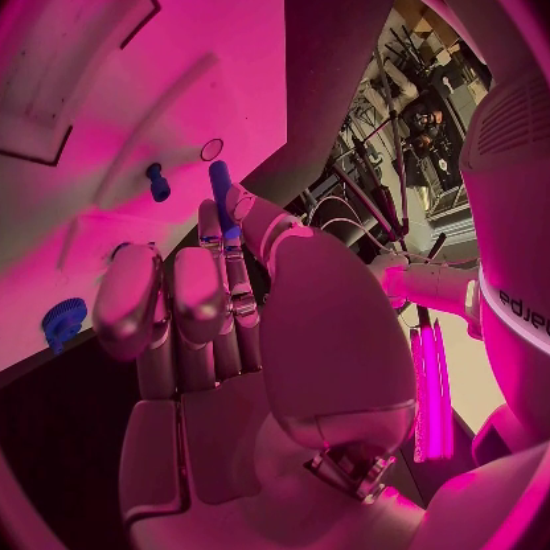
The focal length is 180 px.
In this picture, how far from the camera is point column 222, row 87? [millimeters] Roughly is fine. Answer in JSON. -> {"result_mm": 89}
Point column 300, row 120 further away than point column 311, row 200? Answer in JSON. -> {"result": false}
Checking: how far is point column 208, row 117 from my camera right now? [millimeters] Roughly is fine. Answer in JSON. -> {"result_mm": 101}
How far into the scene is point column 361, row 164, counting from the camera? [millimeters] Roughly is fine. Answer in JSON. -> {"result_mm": 679}
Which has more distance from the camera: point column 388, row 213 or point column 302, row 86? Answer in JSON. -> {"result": "point column 388, row 213"}
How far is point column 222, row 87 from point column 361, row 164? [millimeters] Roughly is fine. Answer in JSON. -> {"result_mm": 781}
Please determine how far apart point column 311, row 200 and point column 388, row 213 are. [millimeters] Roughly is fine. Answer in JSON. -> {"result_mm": 740}
